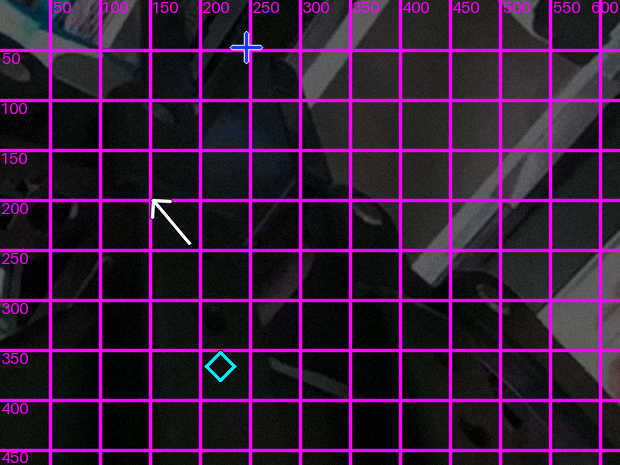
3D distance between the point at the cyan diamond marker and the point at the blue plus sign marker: 111 mm
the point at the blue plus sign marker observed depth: 179 mm
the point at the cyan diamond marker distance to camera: 79 mm
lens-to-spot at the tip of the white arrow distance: 96 mm
